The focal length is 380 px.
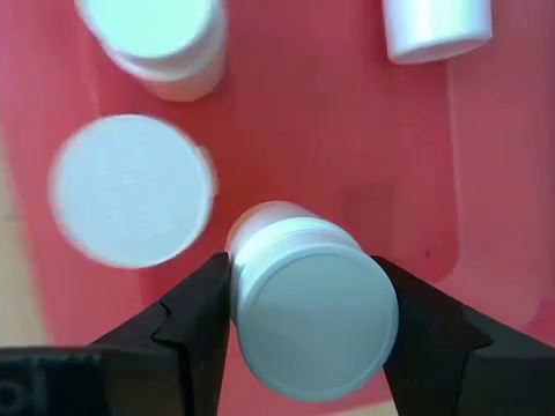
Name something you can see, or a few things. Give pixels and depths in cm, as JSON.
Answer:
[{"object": "white-capped pill bottle", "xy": [309, 305], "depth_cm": 7.9}, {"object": "basket floor", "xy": [361, 151], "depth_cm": 19.0}]

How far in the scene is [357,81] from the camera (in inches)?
7.27

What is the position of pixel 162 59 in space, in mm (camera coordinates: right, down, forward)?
(-33, -42, 105)

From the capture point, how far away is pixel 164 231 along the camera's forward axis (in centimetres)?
11.3

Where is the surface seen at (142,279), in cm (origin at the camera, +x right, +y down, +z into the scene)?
(-6.7, 3.5, 18.3)

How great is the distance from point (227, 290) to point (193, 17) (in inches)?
2.93

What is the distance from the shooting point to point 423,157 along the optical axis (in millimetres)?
194

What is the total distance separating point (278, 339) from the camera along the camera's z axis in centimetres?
7.9

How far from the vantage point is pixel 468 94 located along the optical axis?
18.6cm

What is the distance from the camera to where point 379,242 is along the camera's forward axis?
0.643 feet

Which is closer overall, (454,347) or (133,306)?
(454,347)

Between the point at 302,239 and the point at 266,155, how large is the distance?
107mm

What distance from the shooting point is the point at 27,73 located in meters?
0.164

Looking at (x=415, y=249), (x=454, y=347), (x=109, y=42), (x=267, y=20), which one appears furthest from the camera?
(x=415, y=249)

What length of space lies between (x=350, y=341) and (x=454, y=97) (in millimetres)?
156

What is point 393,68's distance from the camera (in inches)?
7.32

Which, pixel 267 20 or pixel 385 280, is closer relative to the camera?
pixel 385 280

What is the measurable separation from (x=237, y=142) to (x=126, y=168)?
7.7cm
